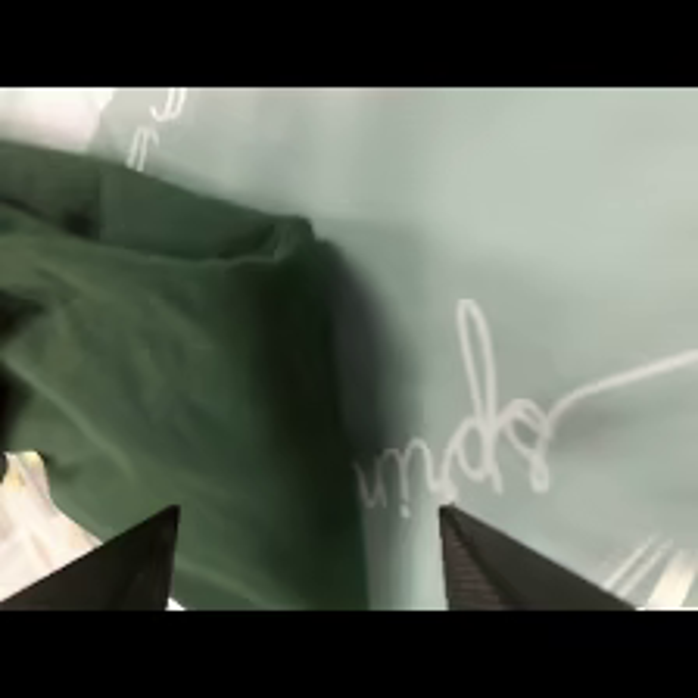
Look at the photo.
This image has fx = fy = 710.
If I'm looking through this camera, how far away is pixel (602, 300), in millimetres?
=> Approx. 126 millimetres.
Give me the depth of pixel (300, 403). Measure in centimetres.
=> Approx. 18.8 centimetres.
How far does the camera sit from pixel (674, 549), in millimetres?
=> Approx. 134 millimetres.
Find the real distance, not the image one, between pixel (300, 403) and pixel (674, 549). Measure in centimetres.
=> Approx. 9.2 centimetres.
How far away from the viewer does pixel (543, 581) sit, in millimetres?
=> Approx. 145 millimetres.
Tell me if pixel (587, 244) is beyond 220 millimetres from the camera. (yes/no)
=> No.
